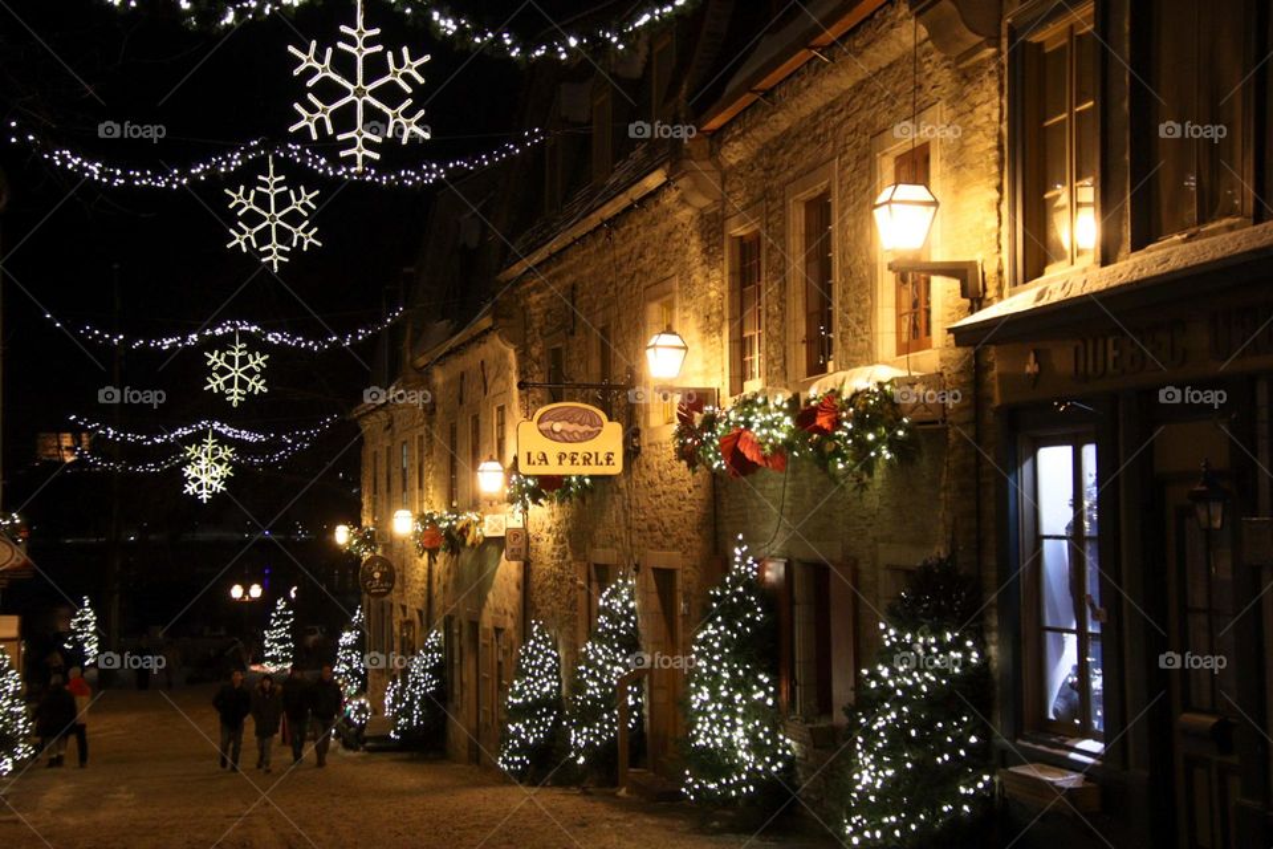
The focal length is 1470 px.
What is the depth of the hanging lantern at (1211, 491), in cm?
751.2
